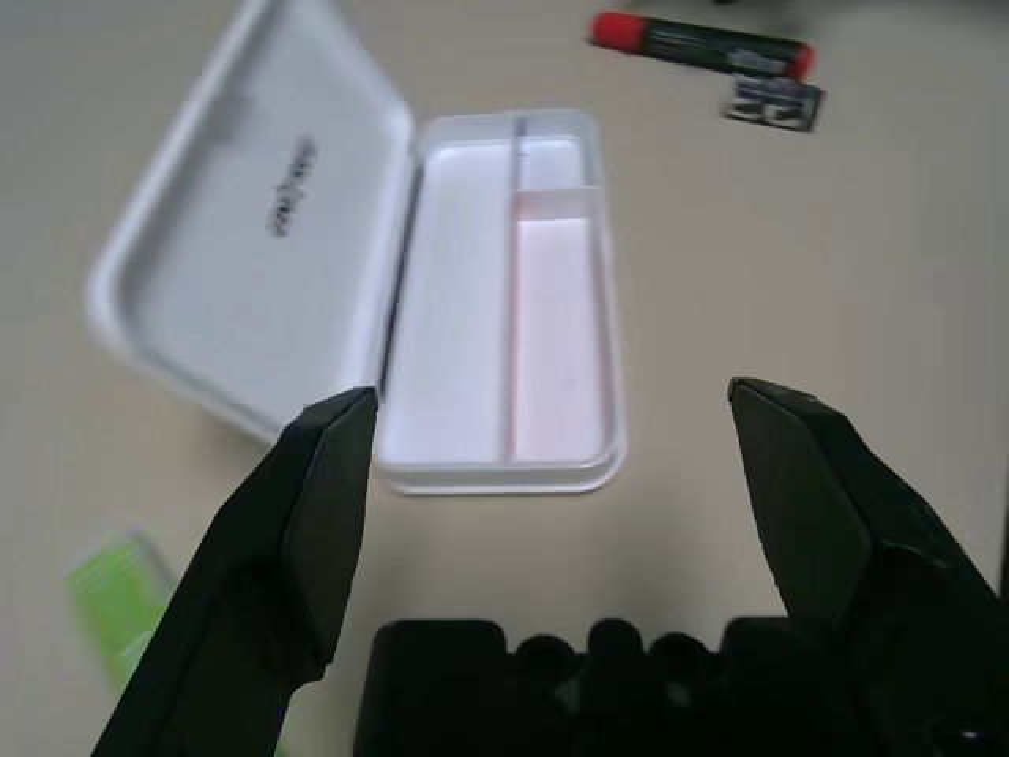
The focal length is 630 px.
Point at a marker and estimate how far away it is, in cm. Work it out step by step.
Location: (670, 40)
Edge pixels: (592, 28), (811, 65)
Apparent size = sqrt((811 - 592)**2 + (65 - 28)**2) = 222 px
Physical size ~ 12.3 cm
Depth = focal length * physical size / apparent size = 630 * 12.3 / 222 = 34.9 cm
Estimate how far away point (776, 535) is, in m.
0.102
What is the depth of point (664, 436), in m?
0.210
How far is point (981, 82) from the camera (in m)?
0.322
